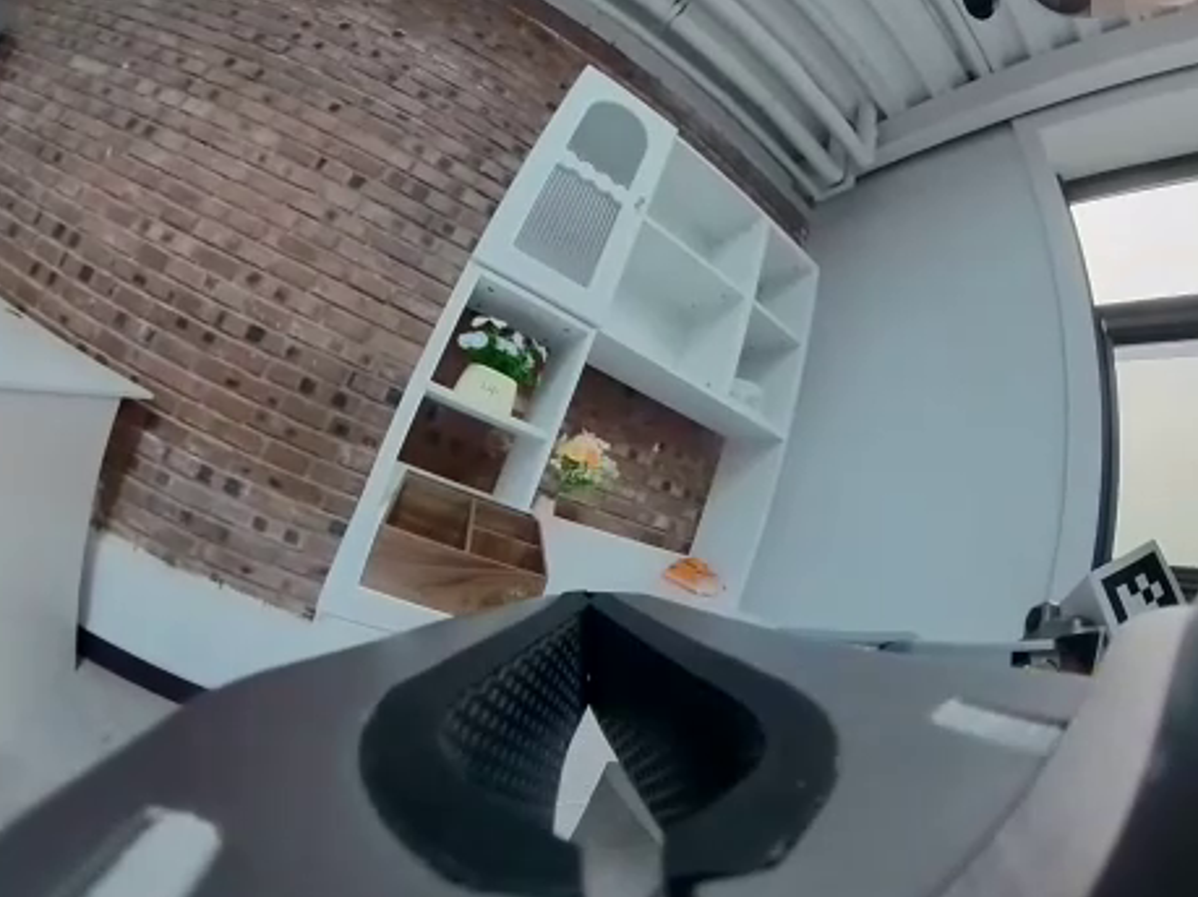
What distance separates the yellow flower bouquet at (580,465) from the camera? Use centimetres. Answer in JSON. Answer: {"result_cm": 84.5}
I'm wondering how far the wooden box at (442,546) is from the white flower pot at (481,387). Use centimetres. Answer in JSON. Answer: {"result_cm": 42.1}
